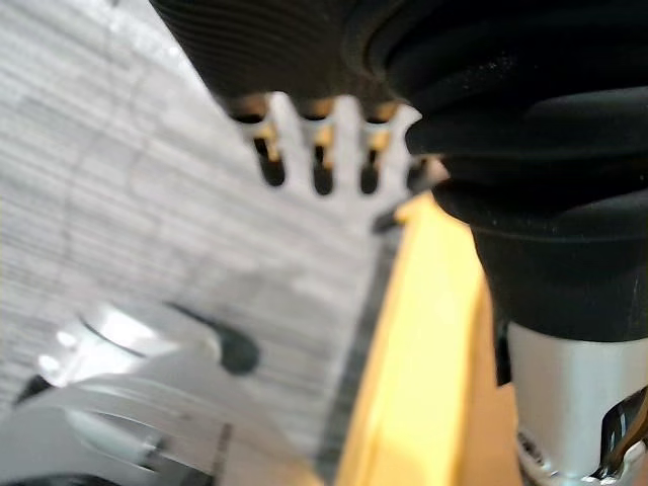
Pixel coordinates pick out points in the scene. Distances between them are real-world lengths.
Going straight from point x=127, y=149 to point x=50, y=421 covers 54.6 centimetres.
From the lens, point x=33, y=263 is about 44.2 centimetres away.
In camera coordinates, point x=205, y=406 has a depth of 14.0 centimetres.
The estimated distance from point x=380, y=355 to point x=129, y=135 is 56.4 centimetres.
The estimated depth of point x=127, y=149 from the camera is 52.8 centimetres.
